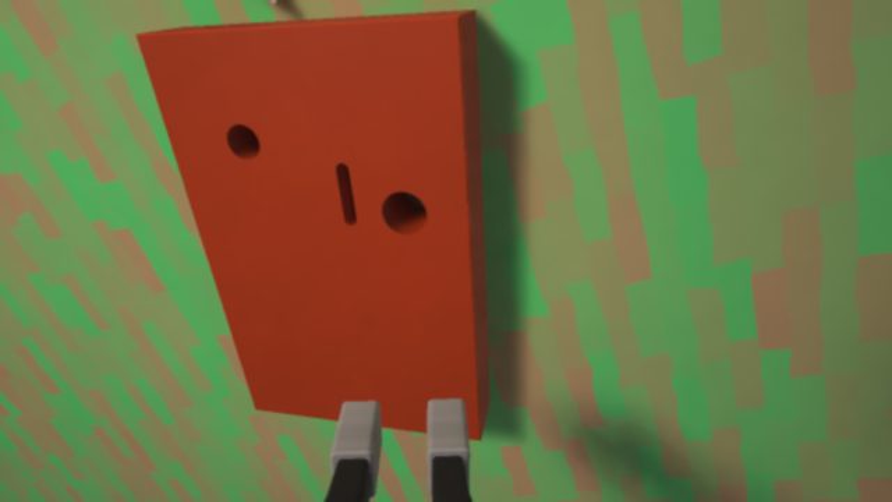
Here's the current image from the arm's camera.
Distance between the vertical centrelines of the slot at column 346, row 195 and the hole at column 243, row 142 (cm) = 3
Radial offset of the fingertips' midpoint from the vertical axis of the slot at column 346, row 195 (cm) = 5
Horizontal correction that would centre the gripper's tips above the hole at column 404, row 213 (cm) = 3
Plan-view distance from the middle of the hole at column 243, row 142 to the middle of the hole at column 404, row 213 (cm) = 5
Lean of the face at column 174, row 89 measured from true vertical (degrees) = 90
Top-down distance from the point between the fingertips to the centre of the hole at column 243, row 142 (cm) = 8
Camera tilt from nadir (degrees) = 31
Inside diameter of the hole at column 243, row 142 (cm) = 1
